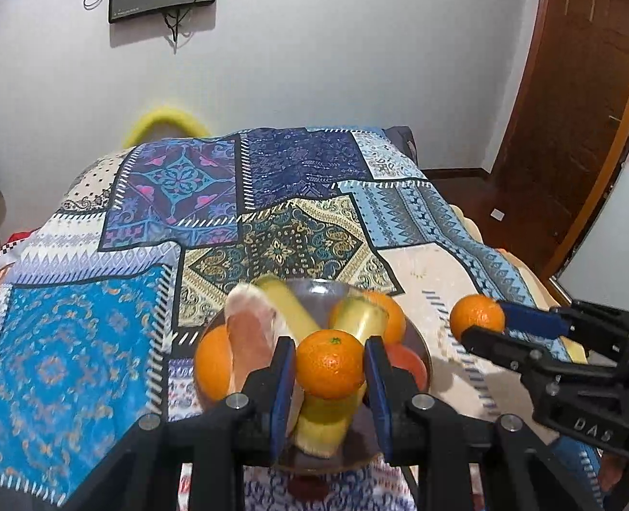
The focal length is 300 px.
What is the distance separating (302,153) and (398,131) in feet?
3.335

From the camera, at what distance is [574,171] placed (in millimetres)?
1228

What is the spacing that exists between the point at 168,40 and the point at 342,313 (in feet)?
3.916

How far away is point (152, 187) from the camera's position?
379mm

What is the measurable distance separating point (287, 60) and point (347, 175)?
918 millimetres

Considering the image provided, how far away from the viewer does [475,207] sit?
65.64 inches

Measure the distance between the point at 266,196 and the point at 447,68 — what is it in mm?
1527

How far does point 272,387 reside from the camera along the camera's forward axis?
3.37 inches

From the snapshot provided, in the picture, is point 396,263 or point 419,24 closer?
point 396,263

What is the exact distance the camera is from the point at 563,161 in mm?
1286

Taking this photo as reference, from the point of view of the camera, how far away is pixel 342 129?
54.3cm

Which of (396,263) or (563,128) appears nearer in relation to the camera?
(396,263)

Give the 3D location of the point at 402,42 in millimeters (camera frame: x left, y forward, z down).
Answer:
(-407, 1124, -1048)

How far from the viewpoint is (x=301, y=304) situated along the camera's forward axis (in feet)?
0.848

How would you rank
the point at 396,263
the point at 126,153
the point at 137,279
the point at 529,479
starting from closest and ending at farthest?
the point at 529,479 < the point at 137,279 < the point at 396,263 < the point at 126,153

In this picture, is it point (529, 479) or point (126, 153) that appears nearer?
point (529, 479)

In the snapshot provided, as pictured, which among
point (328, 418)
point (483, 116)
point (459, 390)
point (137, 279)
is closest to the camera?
point (328, 418)

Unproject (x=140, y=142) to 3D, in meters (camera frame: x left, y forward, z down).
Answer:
(0.716, 1.001, -0.465)

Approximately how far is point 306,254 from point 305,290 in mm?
68

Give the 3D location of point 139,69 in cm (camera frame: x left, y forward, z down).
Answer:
(67.9, 82.0, -71.7)

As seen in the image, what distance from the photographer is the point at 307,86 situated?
1.157 m

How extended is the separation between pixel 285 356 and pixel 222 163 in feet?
1.423

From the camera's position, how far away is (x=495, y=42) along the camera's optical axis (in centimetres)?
122.8
